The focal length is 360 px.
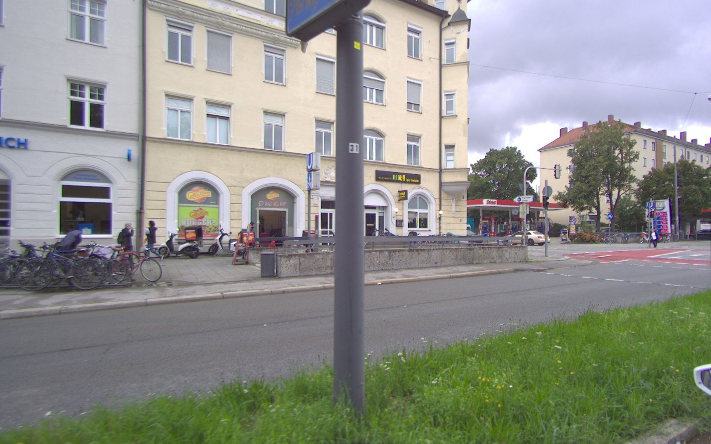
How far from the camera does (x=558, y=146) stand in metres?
68.0

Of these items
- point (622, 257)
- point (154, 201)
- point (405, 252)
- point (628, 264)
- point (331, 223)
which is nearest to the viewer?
point (331, 223)

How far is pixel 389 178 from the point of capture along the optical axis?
23208 mm

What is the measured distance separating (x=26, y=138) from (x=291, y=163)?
1095 cm

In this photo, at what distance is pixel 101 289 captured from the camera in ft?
28.0

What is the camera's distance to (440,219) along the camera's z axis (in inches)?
1000

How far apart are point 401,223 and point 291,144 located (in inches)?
335

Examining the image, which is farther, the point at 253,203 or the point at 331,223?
the point at 253,203

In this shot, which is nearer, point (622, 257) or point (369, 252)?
point (369, 252)

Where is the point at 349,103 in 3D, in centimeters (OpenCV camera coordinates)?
(-5, -71, 223)

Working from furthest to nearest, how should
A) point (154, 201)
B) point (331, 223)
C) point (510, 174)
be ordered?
point (510, 174)
point (154, 201)
point (331, 223)

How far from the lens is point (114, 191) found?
15.9 m

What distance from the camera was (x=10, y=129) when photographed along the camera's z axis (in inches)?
560

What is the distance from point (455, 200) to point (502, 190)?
5553 cm

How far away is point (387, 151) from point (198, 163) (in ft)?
36.7

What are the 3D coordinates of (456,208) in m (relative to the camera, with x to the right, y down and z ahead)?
(7.00, -1.15, 26.12)

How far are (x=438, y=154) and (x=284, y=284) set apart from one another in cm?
1830

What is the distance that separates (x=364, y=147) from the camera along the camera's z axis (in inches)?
886

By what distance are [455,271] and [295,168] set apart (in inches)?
439

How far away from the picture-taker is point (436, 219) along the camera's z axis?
2515 cm

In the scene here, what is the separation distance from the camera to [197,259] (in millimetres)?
15232

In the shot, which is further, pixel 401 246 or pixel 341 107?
pixel 401 246

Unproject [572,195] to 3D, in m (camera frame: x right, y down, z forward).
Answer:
(25.25, -3.31, 42.91)
